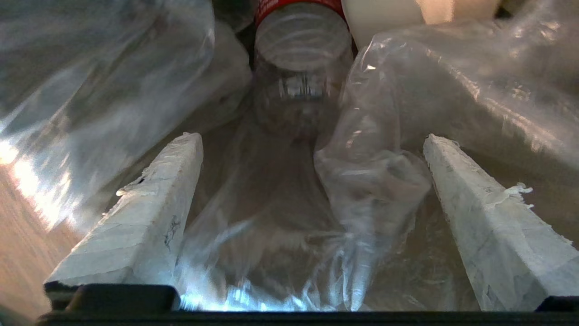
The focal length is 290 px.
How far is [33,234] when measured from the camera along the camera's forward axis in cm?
72.7

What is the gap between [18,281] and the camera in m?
0.865
